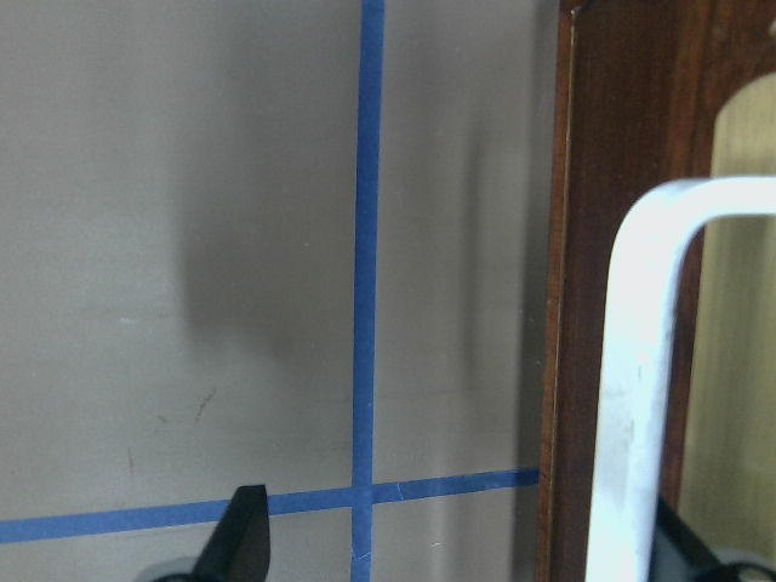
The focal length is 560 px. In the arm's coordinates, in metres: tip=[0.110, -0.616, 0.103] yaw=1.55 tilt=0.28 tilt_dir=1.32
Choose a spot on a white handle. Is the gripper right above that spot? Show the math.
White handle: at (639, 365)
Spot straight below the gripper: (356, 380)
Error right in the picture ≈ 0.041 m
Error up in the picture ≈ 0.043 m
Picture right, in the arm's axes = (cos(yaw), sin(yaw)) = (cos(1.55), sin(1.55)) = (0.021, 1.000)
Picture up, in the arm's axes = (-sin(yaw), cos(yaw)) = (-1.000, 0.021)
Move = error right × picture right + error up × picture up = 0.041 × (0.021, 1.000) + 0.043 × (-1.000, 0.021) = (-0.042, 0.042) m
Goal = tip + move = (0.110, -0.616) + (-0.042, 0.042) = (0.068, -0.574) m
Distance to move = √((-0.042)² + 0.042²) = 0.059 m
Lined up (within 0.02 m)? 0.059 ≥ 0.02, so no
